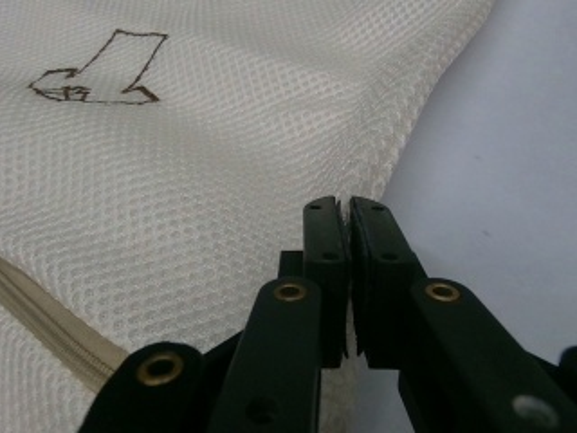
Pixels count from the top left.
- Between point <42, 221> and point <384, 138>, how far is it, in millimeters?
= 110
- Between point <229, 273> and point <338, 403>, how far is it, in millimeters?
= 42
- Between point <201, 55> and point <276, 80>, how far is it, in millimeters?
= 41
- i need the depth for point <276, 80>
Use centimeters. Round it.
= 17
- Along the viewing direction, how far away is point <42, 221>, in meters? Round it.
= 0.12
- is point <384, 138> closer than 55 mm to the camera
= No
